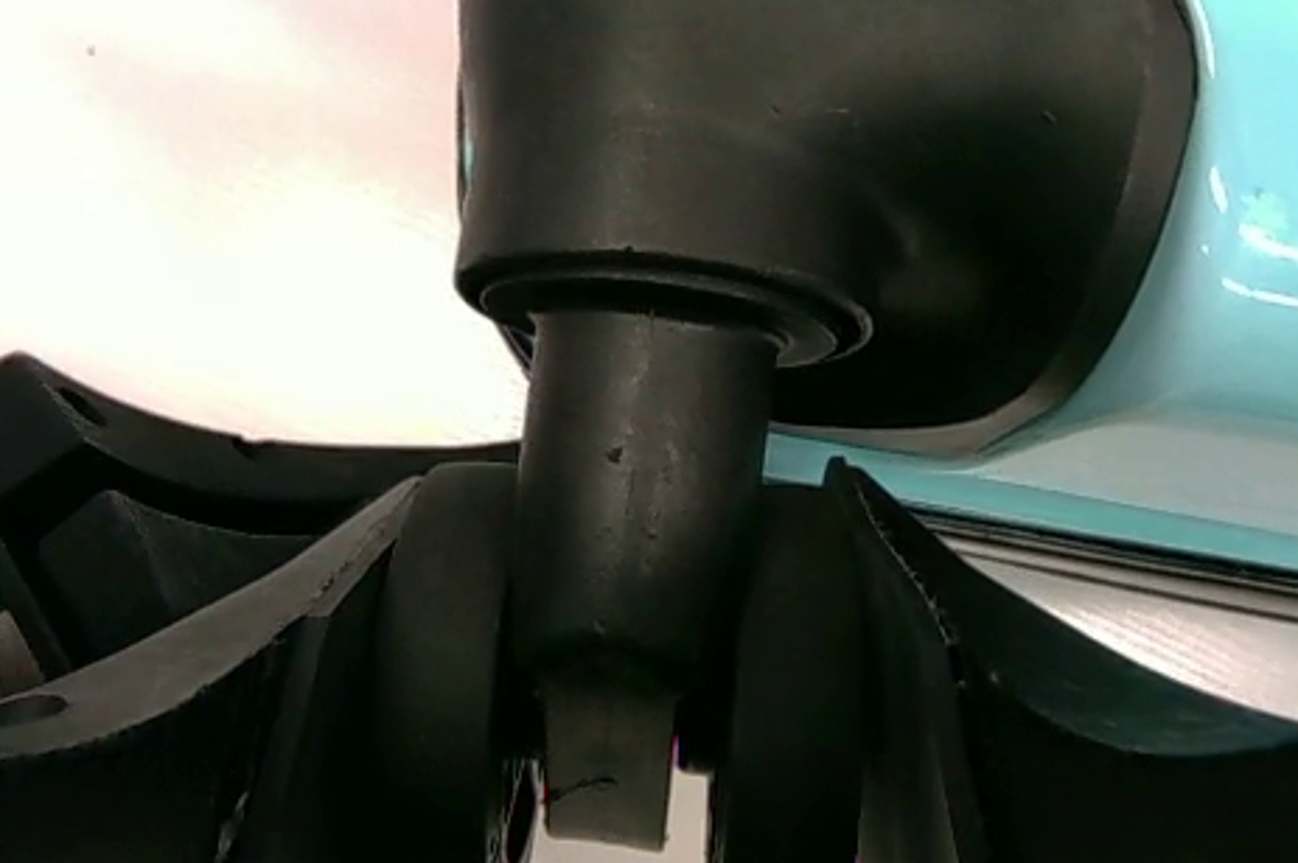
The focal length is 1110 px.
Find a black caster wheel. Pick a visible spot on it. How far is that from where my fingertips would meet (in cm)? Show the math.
Where the fingertips would meet: pixel (633, 499), depth ~ 14.9 cm
Black caster wheel: pixel (452, 797), depth ~ 10.4 cm
Ahead = object depth - fingertip depth = 10.4 - 14.9 = -4.5 cm
Right of the fingertips ~ -1.5 cm
Down from the fingertips ~ 2.2 cm
Total distance = sqrt(ahead**2 + right**2 + down**2) = sqrt((-4.5)**2 + (-1.5)**2 + 2.2**2) = 5.2 cm
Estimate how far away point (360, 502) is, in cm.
17.4
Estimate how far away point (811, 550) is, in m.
0.112
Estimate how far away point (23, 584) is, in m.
0.128
